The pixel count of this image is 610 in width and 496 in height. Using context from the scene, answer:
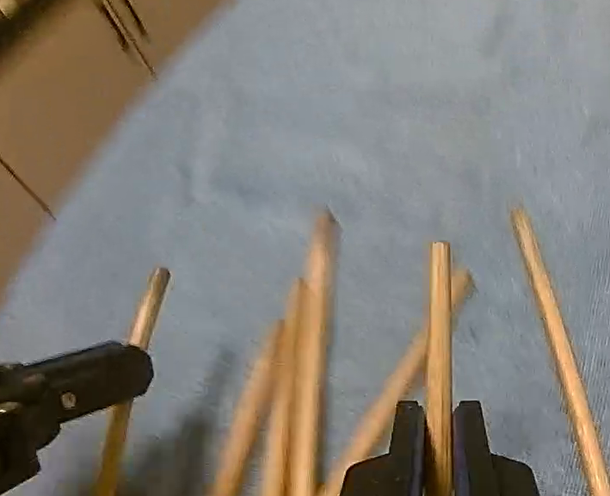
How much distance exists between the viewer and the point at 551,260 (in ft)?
0.64

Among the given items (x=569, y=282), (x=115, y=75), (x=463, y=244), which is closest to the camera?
(x=569, y=282)

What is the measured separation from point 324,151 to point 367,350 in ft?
0.41

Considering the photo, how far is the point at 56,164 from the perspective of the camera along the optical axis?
0.98 meters

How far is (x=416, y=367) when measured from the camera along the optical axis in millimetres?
191

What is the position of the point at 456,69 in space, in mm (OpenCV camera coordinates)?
(85, -106, 290)

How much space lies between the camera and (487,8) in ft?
1.05

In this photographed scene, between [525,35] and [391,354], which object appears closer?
[391,354]

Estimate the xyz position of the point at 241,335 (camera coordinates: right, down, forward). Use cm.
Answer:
(-2.9, 3.9, 23.6)

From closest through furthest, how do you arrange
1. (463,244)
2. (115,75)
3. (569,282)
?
1. (569,282)
2. (463,244)
3. (115,75)

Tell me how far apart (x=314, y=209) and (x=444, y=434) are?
165 mm

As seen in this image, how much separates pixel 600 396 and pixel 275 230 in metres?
0.17

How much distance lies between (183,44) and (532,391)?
121.2 centimetres

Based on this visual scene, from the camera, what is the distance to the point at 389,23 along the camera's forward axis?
0.35 meters

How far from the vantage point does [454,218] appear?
0.742 feet

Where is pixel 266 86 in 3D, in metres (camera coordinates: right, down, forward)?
(-0.030, -0.111, 0.356)

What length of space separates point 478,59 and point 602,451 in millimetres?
231

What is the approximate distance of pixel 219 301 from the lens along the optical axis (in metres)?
0.25

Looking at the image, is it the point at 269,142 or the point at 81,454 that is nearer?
the point at 81,454

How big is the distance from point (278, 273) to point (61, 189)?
2.994ft

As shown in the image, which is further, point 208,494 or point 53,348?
point 53,348

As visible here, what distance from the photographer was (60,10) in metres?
0.91

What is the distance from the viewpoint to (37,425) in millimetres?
129
